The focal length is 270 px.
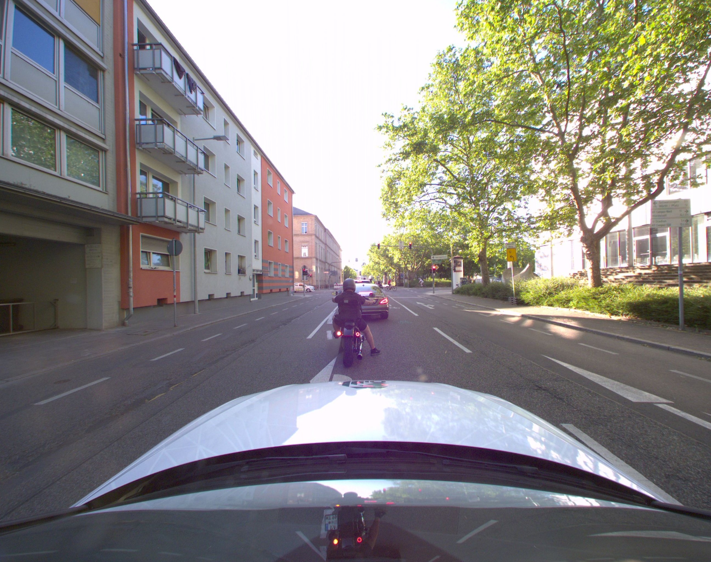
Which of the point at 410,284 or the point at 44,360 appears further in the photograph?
the point at 410,284

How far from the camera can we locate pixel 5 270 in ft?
30.0

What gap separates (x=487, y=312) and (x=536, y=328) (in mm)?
4293

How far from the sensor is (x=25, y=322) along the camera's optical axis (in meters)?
9.09

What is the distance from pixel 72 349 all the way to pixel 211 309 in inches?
336

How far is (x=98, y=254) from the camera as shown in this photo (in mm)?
8905

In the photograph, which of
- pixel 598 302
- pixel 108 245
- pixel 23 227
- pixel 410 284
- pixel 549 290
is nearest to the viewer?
pixel 23 227

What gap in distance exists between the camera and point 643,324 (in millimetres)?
8086

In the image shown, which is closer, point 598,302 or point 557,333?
point 557,333

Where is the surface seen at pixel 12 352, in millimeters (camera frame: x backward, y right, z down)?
(-6098, -7970, 1660)

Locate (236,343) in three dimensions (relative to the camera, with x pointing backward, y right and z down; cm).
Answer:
(-708, -331, 168)

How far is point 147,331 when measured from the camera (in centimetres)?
894

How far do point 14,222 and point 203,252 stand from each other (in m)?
7.16

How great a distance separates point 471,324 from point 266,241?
19.1 meters

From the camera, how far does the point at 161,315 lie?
11.4 m

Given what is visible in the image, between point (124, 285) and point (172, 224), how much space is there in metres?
2.73

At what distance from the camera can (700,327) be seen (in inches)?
275

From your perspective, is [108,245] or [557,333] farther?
[108,245]

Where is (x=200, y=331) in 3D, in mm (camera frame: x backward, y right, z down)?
(-8993, -5398, 1749)

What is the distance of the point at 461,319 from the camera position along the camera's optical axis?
10293 mm

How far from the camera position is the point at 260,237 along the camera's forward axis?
2219cm

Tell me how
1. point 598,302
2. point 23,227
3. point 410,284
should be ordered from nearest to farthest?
1. point 23,227
2. point 598,302
3. point 410,284

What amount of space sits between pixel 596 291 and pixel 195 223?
55.7 ft
